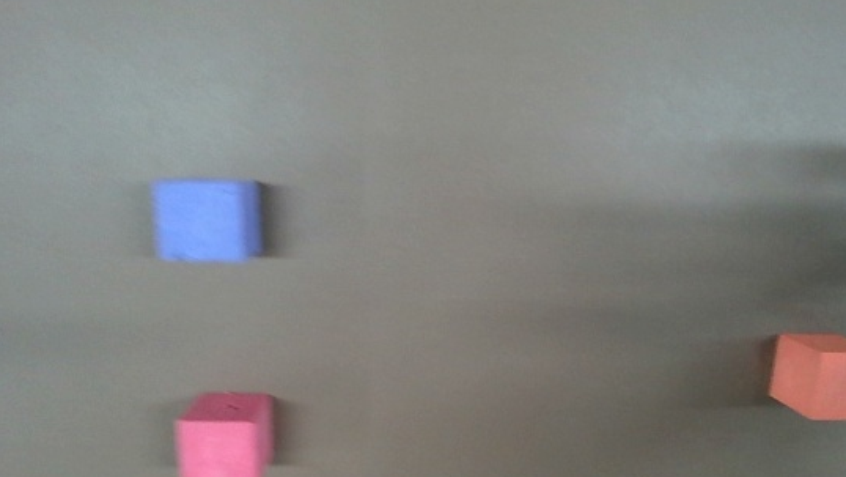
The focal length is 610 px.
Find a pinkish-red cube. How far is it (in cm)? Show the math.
Pixel: (224, 432)
Endpoints: (176, 440), (272, 440)
Apparent size = 272 - 176 = 96 px
Real size ≈ 7.8 cm
Depth = focal length · real size / apparent size = 610 · 7.8 / 96 = 49.6 cm
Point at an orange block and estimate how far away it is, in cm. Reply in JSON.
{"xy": [824, 375], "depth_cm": 52.4}
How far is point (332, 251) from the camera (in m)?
0.519
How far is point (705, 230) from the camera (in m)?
0.545
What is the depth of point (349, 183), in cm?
50.7
